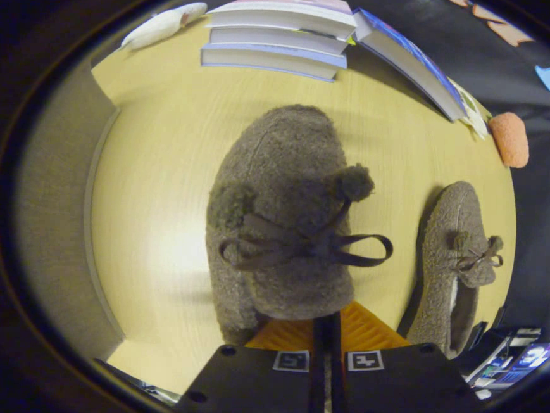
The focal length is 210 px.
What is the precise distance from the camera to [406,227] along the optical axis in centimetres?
18.2

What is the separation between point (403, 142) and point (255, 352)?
0.877ft

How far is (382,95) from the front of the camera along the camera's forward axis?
21.6 cm

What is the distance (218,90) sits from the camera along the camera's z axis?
177 mm

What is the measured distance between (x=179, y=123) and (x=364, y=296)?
24.9 cm

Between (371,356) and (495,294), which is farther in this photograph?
(495,294)

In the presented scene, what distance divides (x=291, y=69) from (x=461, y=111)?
0.936ft

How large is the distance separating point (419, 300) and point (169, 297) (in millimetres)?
237

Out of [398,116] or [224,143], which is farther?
[398,116]

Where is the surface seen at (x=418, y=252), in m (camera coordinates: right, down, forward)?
(0.149, 0.056, 0.177)

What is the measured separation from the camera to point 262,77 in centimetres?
18.9

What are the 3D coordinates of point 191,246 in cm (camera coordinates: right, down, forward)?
(-6.5, 3.2, 14.6)

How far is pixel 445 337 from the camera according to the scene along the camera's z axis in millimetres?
100

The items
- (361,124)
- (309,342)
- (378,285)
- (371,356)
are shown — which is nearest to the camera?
(371,356)

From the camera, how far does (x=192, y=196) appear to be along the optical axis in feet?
0.51

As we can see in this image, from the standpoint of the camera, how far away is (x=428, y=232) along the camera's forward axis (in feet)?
0.53

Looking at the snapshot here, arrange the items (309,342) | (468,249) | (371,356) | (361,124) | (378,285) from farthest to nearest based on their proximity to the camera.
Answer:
(361,124) → (378,285) → (468,249) → (309,342) → (371,356)

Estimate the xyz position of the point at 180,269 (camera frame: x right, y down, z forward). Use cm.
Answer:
(-7.5, 5.2, 14.0)

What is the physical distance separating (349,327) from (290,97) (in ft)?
0.75

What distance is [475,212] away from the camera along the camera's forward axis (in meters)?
0.14

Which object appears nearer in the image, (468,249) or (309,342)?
(309,342)

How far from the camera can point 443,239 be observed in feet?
0.46

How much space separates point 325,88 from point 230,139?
0.13 meters
